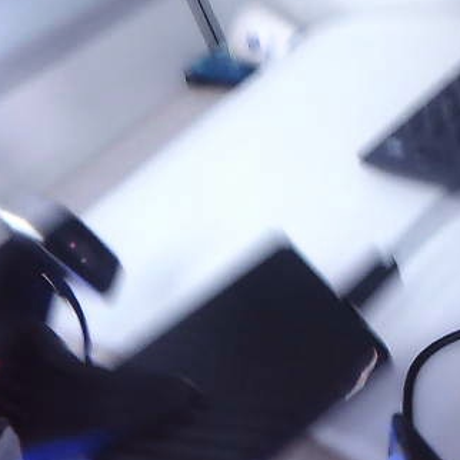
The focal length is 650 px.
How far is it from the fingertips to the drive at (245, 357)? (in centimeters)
15.7
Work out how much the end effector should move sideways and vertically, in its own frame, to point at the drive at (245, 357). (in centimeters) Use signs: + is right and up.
(-0.2, -11.0)
